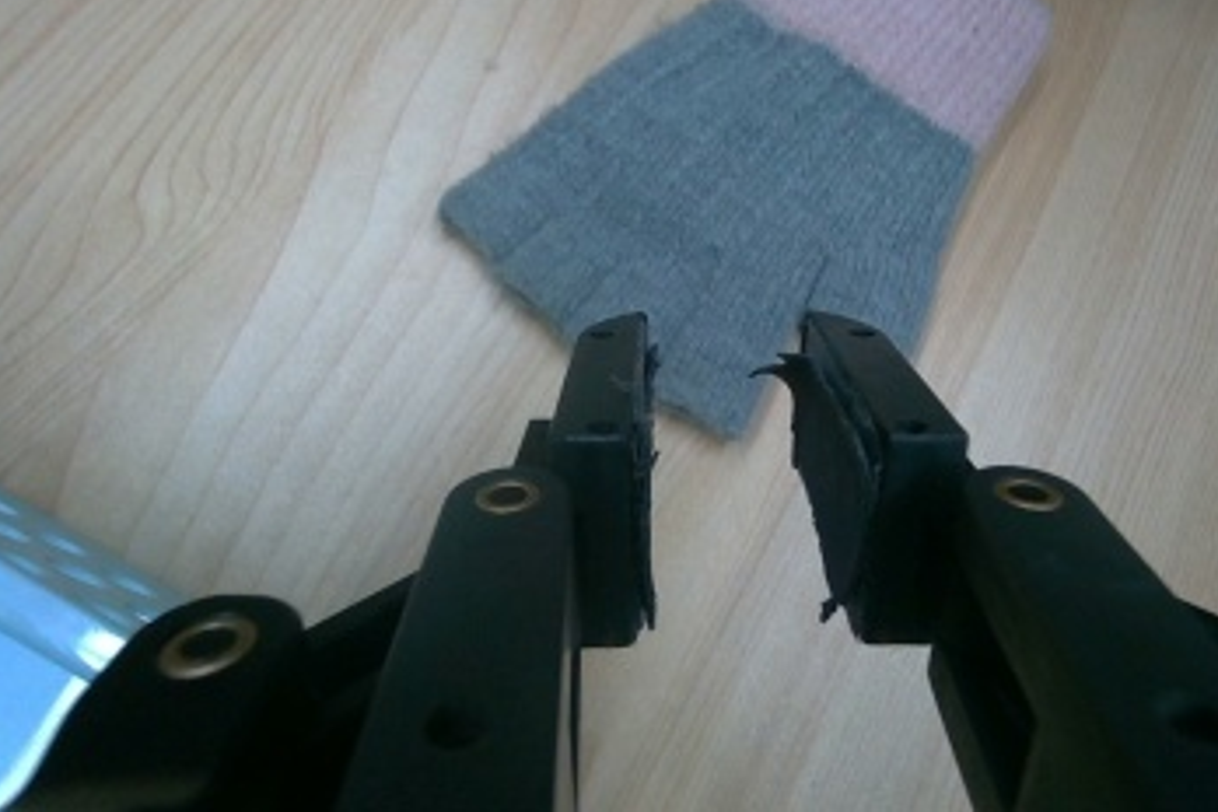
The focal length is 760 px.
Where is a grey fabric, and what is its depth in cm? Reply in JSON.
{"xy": [729, 194], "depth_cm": 19.9}
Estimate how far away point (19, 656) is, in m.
0.149
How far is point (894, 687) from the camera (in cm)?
16.8
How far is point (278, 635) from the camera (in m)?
0.061
